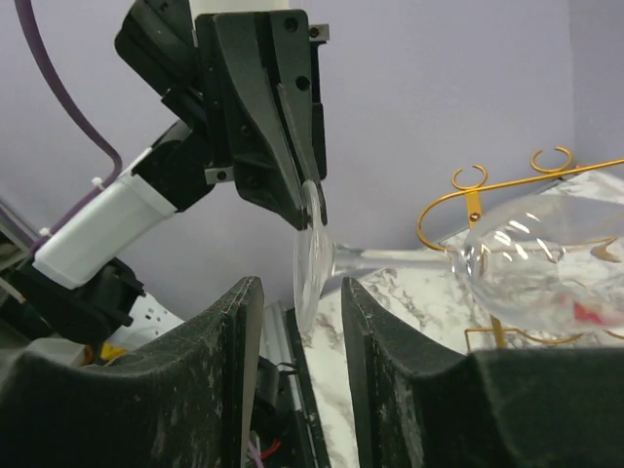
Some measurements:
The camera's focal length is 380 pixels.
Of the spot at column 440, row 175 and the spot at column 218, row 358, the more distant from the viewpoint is the spot at column 440, row 175.
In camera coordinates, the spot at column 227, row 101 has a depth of 0.216 meters.
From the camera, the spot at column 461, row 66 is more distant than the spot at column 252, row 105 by 0.505 meters.
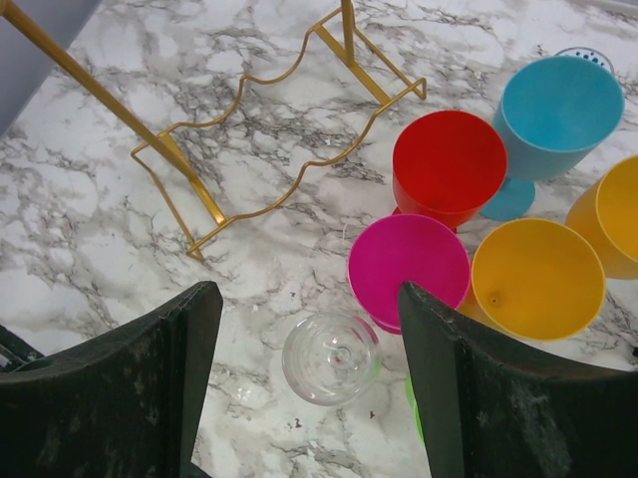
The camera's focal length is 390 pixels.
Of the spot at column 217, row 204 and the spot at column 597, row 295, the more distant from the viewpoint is the spot at column 217, row 204.
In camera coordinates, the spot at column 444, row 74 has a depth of 0.496 meters.
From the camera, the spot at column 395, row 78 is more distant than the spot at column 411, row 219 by 0.220 meters.
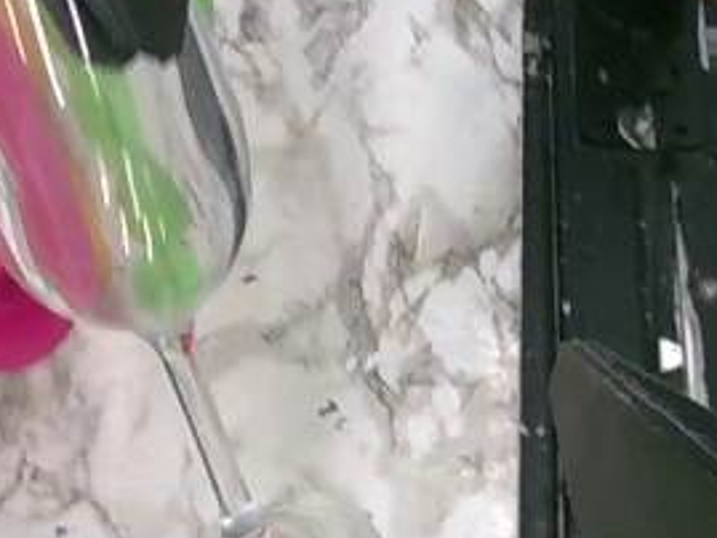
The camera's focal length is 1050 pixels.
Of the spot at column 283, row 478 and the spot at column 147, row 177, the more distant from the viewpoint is the spot at column 283, row 478.
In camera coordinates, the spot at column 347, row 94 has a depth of 0.585 meters.
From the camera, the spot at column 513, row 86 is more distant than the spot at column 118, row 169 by 0.368 meters.
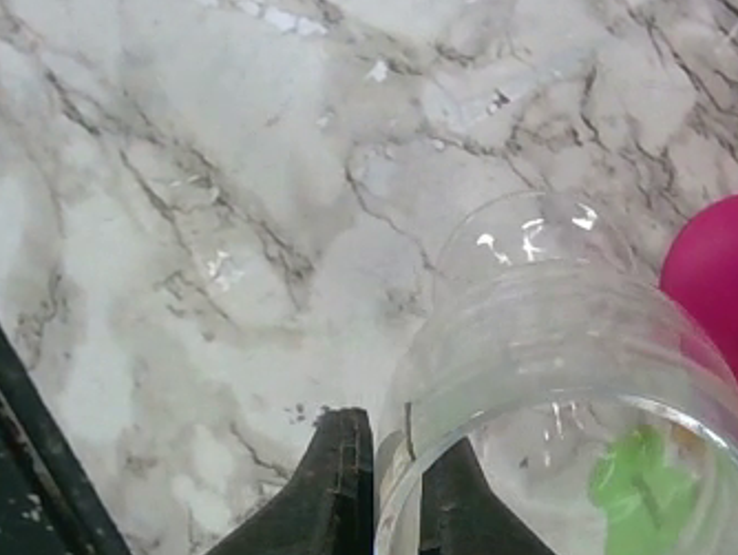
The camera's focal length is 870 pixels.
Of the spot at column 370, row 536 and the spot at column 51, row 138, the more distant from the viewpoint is the spot at column 51, row 138.
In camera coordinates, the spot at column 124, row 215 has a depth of 0.342 meters.
